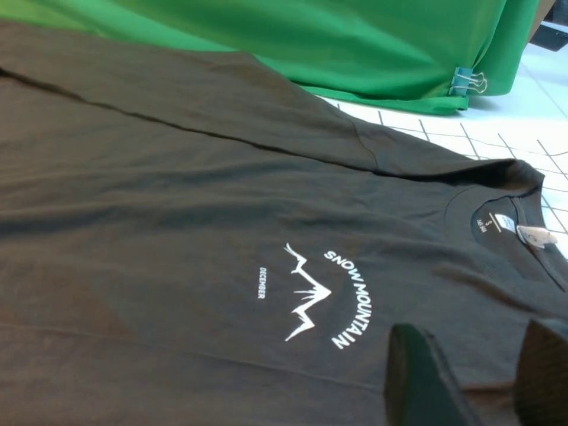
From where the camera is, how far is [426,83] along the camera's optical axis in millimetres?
673

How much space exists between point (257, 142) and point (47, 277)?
0.25 metres

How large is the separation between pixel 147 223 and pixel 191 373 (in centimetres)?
13.5

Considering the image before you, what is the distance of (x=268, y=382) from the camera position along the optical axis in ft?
0.93

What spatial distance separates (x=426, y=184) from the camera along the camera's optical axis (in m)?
0.50

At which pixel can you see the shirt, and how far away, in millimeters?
(128, 236), 363 millimeters

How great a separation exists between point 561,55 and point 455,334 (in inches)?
34.92

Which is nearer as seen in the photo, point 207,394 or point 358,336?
point 207,394

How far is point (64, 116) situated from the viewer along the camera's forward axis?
19.21 inches

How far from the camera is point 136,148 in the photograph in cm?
46.3

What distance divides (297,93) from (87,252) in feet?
1.10

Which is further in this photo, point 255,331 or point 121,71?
point 121,71

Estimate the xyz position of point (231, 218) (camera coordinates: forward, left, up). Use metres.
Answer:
(0.403, 0.039, -0.004)

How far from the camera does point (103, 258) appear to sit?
341 millimetres

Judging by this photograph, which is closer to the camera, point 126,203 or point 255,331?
point 255,331

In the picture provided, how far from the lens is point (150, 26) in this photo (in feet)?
2.04

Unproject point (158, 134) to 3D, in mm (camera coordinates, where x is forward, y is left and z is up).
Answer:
(492, 114, 72)

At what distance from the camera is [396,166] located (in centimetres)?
51.8
